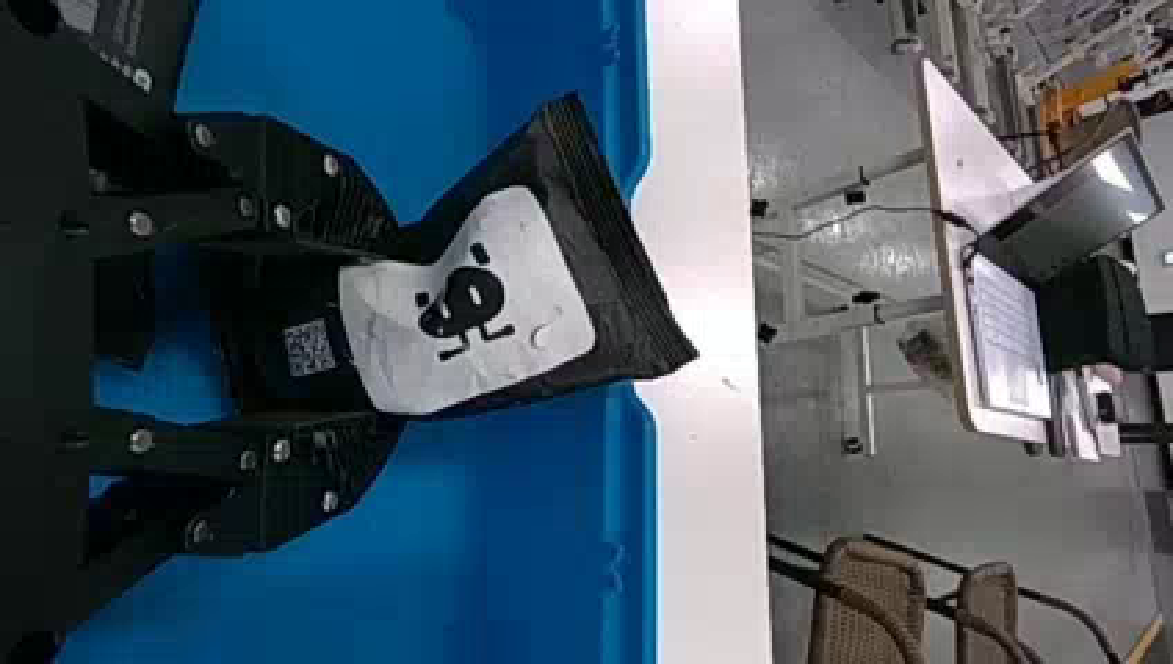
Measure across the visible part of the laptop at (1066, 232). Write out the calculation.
Actual span ≈ 37.2 cm
Opposite edges: (983, 384), (1120, 134)
Apparent span = sqrt((1120 - 983)^2 + (384 - 134)^2) = 285 px
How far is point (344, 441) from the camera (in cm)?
15.6
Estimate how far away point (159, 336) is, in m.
0.168
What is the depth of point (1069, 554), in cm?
383.1
